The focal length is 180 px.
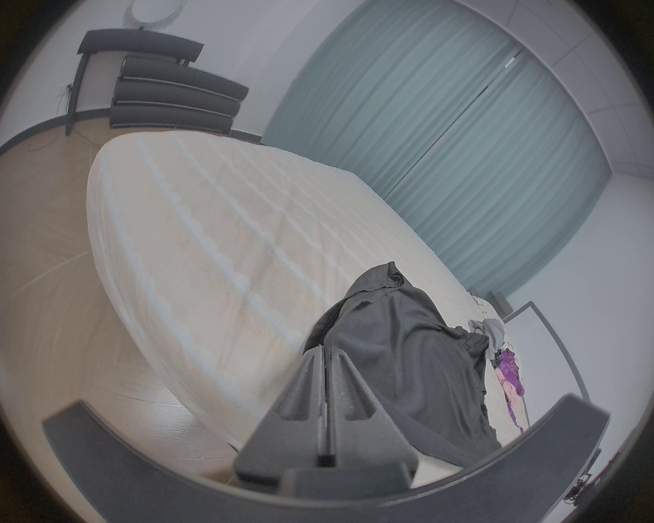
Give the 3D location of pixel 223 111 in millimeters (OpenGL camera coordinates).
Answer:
(-1010, 1476, -1248)

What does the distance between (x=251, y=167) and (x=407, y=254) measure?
590 millimetres

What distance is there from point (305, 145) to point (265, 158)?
1603mm

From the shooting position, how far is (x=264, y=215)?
0.27 metres

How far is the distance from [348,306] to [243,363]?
136 mm

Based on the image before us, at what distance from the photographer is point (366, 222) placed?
0.56 meters

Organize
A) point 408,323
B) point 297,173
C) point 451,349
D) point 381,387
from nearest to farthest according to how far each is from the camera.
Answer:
1. point 381,387
2. point 408,323
3. point 451,349
4. point 297,173

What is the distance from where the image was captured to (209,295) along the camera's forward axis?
0.14 meters

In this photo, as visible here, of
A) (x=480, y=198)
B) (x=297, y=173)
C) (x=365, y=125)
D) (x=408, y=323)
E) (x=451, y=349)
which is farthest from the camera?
(x=365, y=125)

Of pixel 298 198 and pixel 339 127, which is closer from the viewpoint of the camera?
pixel 298 198

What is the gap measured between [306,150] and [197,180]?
183.2 cm

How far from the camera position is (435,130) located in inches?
45.51

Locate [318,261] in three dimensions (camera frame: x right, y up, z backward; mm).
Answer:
(-12, 0, -273)

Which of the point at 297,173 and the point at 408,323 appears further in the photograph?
the point at 297,173

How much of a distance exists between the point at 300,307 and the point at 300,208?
8.80 inches

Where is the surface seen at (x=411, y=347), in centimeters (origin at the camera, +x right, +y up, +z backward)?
(14.4, -14.7, -26.5)

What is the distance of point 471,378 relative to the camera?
30.4 centimetres

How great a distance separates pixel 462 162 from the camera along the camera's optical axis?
116.2 cm

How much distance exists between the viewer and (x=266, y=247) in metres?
0.22

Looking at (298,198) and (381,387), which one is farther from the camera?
(298,198)

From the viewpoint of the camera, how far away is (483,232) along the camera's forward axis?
4.215ft

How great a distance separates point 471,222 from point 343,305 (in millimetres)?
1745

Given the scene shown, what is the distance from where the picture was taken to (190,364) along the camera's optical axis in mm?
110
